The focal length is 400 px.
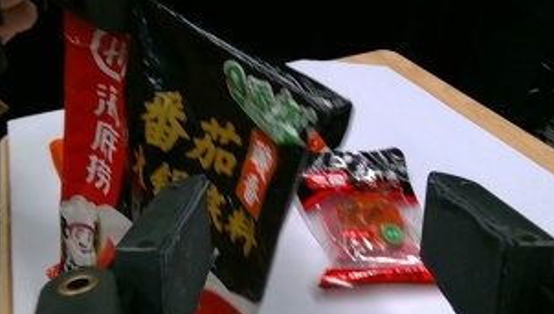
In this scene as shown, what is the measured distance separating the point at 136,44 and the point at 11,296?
236mm

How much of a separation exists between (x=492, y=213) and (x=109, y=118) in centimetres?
17.2

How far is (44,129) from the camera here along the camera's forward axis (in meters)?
0.450

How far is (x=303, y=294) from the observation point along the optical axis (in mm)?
298

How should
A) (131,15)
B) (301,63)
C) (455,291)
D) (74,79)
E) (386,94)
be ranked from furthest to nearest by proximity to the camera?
(301,63)
(386,94)
(74,79)
(131,15)
(455,291)

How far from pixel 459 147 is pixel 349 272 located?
9.27 inches

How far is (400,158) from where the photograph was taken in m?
0.398

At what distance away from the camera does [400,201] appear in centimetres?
36.5

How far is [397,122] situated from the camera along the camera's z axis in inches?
19.20

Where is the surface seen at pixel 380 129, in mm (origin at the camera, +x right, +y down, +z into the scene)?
(124, -32, 475)

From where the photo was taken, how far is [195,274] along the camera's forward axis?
84mm

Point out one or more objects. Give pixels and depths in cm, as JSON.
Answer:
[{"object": "packet", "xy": [199, 157], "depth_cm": 16.5}]

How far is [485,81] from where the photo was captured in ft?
5.017

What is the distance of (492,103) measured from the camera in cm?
156.2

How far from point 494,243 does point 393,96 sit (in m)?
0.489

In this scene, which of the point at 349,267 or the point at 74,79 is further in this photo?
the point at 349,267

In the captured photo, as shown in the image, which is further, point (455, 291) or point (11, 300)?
point (11, 300)

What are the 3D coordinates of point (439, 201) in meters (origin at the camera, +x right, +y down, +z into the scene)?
(0.038, 0.010, 0.091)
